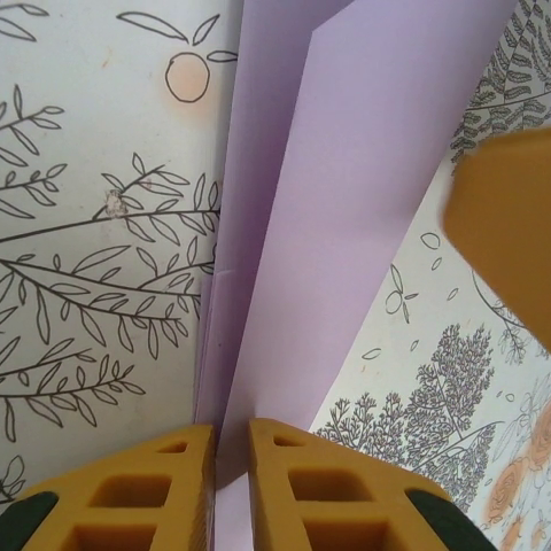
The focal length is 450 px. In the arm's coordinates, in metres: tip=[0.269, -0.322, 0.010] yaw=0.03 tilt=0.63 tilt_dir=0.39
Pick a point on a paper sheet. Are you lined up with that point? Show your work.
Paper sheet: at (340, 230)
Spot straight below the gripper: (228, 442)
Offset right in the picture ≈ 0.028 m
Offset up in the picture ≈ 0.042 m
Picture right, in the arm's axes = (cos(yaw), sin(yaw)) = (cos(0.03), sin(0.03)) = (1.000, 0.030)
Picture up, in the arm's axes = (-sin(yaw), cos(yaw)) = (-0.030, 1.000)
Move = offset right × picture right + offset up × picture up = 0.028 × (1.000, 0.030) + 0.042 × (-0.030, 1.000) = (0.027, 0.043) m
Target = tip + move = (0.269, -0.322) + (0.027, 0.043) = (0.296, -0.279) m
Distance to move = √(0.027² + 0.043²) = 0.051 m
Lined up (within 0.02 m)? 0.051 ≥ 0.02, so no
